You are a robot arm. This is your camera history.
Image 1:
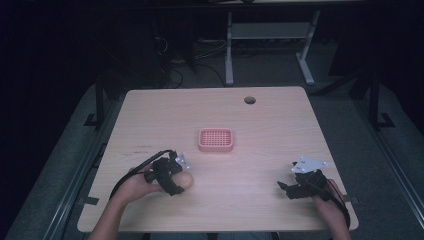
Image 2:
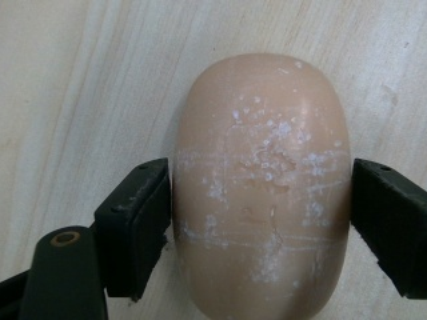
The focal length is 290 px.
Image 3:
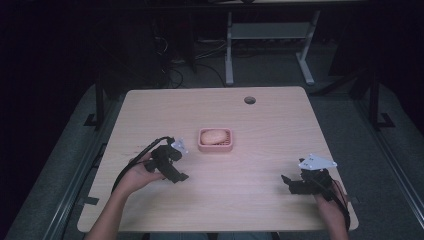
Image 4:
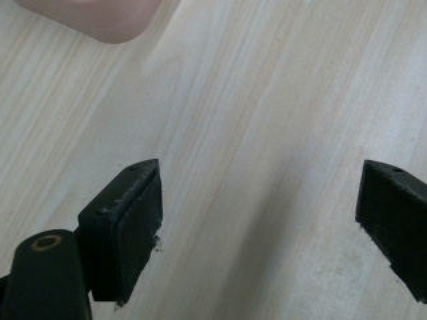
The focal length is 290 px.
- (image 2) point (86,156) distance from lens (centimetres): 12
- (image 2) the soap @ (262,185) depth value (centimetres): 7
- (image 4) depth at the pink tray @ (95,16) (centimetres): 14
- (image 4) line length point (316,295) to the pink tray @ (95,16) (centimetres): 17
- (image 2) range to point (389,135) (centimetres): 11
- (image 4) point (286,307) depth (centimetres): 14
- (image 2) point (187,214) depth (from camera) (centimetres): 8
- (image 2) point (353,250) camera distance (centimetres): 11
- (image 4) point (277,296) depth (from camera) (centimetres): 14
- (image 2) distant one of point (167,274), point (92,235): point (167,274)
